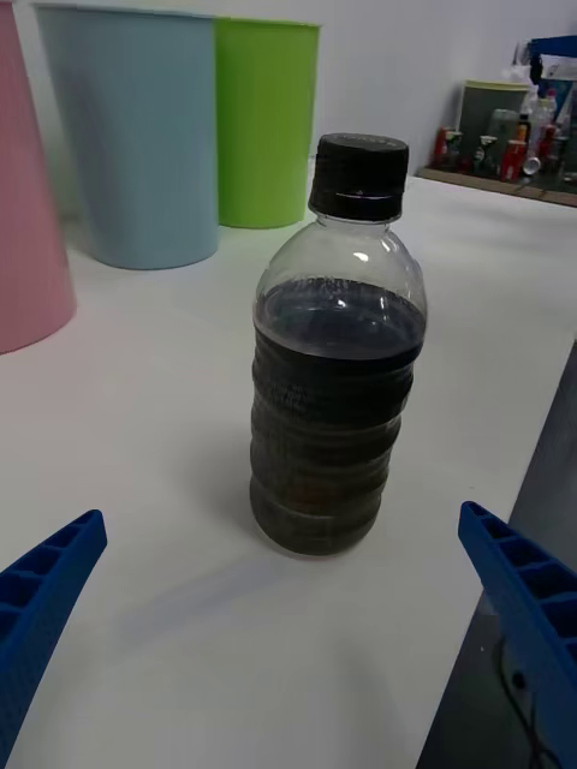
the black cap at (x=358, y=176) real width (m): 0.029
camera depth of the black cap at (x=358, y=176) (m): 0.145
